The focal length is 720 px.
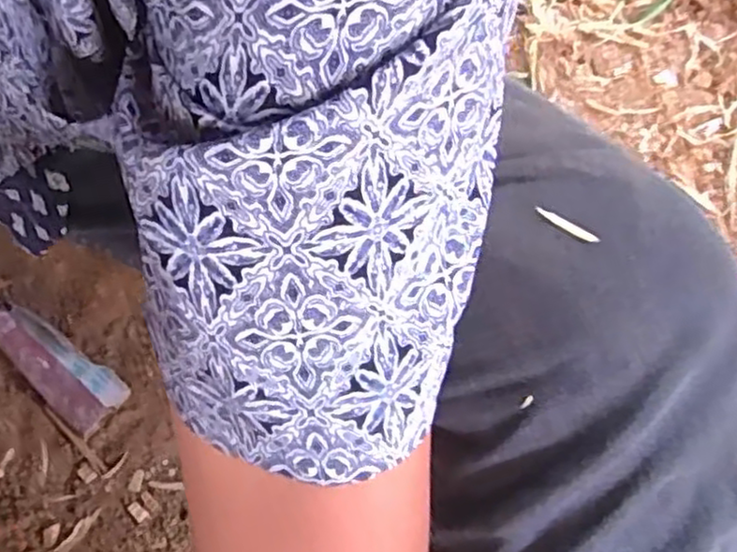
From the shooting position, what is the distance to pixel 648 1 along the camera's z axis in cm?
60.5

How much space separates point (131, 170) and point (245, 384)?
0.213ft

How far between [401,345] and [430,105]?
6.8 centimetres

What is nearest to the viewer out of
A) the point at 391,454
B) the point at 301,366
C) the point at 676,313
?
the point at 301,366

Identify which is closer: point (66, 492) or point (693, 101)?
point (66, 492)

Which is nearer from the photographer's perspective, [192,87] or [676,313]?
[192,87]

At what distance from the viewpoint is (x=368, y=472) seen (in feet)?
0.708

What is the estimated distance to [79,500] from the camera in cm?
43.9

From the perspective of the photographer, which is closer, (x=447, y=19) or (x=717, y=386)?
(x=447, y=19)

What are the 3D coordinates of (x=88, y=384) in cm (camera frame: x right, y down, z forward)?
(-18.0, 7.0, 45.8)

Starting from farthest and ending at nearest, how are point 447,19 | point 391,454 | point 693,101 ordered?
point 693,101 > point 391,454 > point 447,19

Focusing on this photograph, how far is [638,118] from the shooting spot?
0.586 m

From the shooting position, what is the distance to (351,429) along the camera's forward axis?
0.208 m

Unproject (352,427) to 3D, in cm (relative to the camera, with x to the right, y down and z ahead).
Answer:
(-0.5, 4.3, 20.7)

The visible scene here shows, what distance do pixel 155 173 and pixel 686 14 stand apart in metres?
0.566

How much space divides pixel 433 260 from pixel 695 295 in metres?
0.146

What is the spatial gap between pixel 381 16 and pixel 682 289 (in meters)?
0.194

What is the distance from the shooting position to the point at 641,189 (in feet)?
1.005

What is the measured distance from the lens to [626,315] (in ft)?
0.967

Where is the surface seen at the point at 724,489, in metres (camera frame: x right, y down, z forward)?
(0.153, 0.092, 0.317)

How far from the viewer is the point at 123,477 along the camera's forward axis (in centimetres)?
44.9

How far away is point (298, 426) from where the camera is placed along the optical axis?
206 millimetres

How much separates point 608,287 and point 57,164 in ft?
0.874
